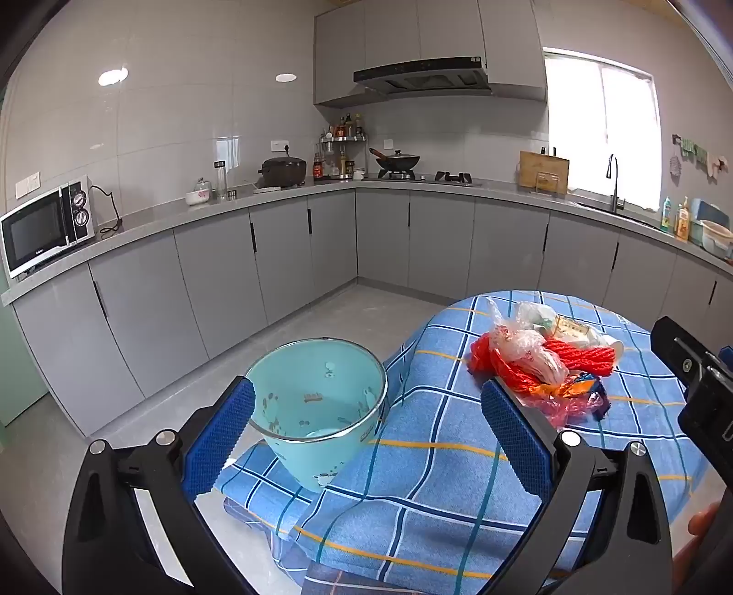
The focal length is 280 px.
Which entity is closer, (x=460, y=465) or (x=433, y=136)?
(x=460, y=465)

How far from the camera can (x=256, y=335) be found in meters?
1.479

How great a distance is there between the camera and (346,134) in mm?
2075

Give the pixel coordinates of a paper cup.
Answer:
[612,343]

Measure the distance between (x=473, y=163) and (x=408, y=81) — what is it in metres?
0.777

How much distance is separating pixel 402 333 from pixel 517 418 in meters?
1.540

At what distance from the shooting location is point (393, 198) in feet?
5.577

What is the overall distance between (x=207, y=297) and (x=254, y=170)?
107.1 cm

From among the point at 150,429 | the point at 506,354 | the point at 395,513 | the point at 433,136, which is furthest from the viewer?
the point at 433,136

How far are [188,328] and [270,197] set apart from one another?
73.3 cm

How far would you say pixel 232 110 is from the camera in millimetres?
1389

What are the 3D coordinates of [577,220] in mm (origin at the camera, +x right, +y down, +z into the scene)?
(1090, -420, 1127)

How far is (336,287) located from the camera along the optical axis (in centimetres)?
193.7

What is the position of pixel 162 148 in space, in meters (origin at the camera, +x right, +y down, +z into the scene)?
(-1.161, -0.867, 1.120)

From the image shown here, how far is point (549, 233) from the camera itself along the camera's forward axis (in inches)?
49.24

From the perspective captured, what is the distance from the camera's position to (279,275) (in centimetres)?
148.7

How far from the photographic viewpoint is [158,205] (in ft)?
4.021

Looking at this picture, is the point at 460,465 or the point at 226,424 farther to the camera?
the point at 460,465
